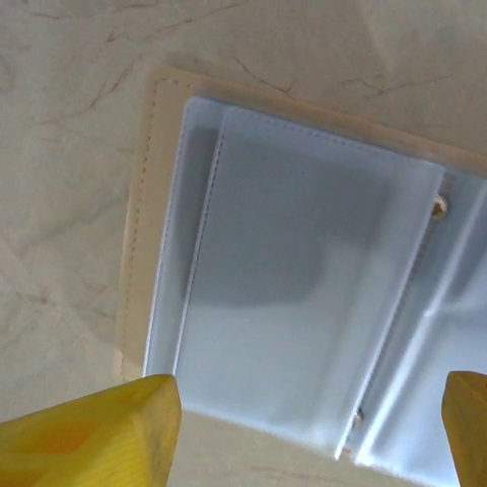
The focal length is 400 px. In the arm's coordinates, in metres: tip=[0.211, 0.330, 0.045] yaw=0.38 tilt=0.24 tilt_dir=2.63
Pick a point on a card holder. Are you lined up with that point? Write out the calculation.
Card holder: pixel (308, 294)
Where the gripper would land: (322, 343)
Gap right in the picture: about -0.004 m
Gap up in the picture: about 0.015 m
Picture right, in the arm's axes = (cos(yaw), sin(yaw)) = (cos(0.38), sin(0.38)) = (0.929, 0.371)
Picture up, in the arm's axes = (-sin(yaw), cos(yaw)) = (-0.371, 0.929)
Move = gap right * picture right + gap up * picture up = -0.004 * (0.929, 0.371) + 0.015 * (-0.371, 0.929) = (-0.009, 0.012) m
New position = tip + move = (0.211, 0.330) + (-0.009, 0.012) = (0.202, 0.342) m
Distance to move = sqrt((-0.009)^2 + 0.012^2) = 0.015 m
Lined up (within 0.02 m)? 0.015 < 0.02, so yes
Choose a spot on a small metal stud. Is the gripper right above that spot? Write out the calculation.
Small metal stud: pixel (440, 206)
Where the gripper would land: (322, 343)
Gap right in the picture: about 0.030 m
Gap up in the picture: about 0.041 m
Picture right, in the arm's axes = (cos(yaw), sin(yaw)) = (cos(0.38), sin(0.38)) = (0.929, 0.371)
Picture up, in the arm's axes = (-sin(yaw), cos(yaw)) = (-0.371, 0.929)
Move = gap right * picture right + gap up * picture up = 0.030 * (0.929, 0.371) + 0.041 * (-0.371, 0.929) = (0.013, 0.049) m
New position = tip + move = (0.211, 0.330) + (0.013, 0.049) = (0.224, 0.379) m
Distance to move = sqrt(0.013^2 + 0.049^2) = 0.051 m
Lined up (within 0.02 m)? 0.051 >= 0.02, so no
